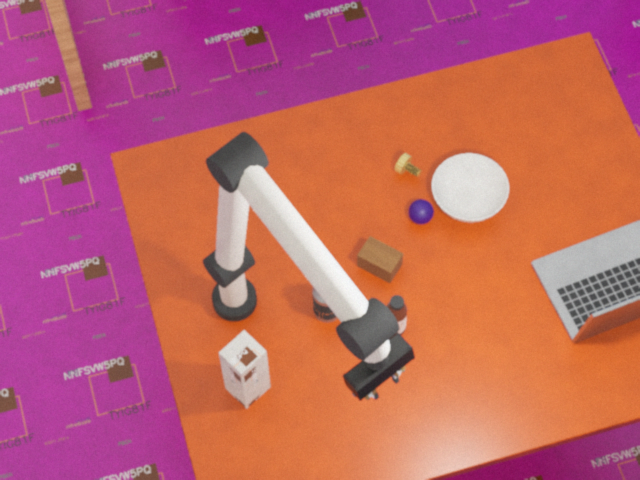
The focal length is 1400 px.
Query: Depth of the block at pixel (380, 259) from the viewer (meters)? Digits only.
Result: 3.04
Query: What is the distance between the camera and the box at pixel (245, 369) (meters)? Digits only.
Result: 2.77
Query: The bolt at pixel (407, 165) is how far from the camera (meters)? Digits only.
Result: 3.17
